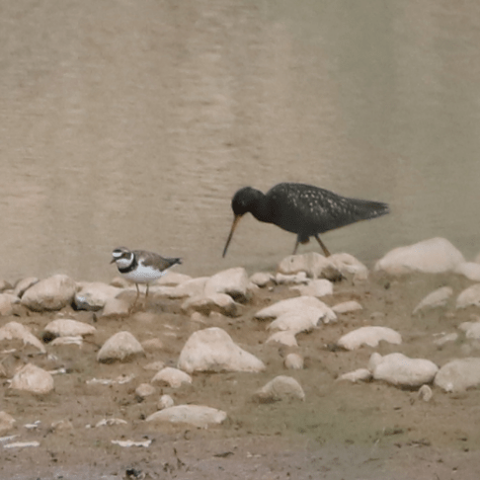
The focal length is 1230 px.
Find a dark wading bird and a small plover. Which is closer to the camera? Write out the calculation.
Dark wading bird: pixel (302, 209), depth ≈ 274.3 cm
Small plover: pixel (141, 267), depth ≈ 241.4 cm
Compare the depths: 241.4 < 274.3
Answer: small plover
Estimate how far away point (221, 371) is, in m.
1.847
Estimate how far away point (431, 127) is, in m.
1.006
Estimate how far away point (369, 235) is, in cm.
102.7
